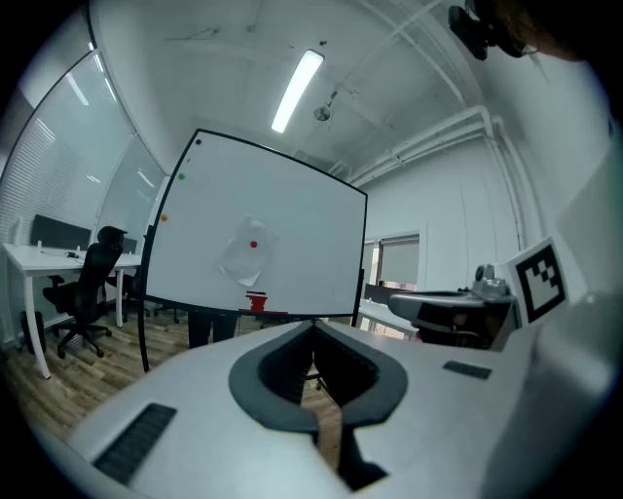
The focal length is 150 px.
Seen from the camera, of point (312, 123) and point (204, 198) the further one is point (312, 123).
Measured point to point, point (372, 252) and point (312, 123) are 255.1 cm apart.
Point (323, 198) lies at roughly 87.3 cm from the camera.
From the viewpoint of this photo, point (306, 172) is 82.9 cm away.
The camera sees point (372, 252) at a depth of 250.5 cm.
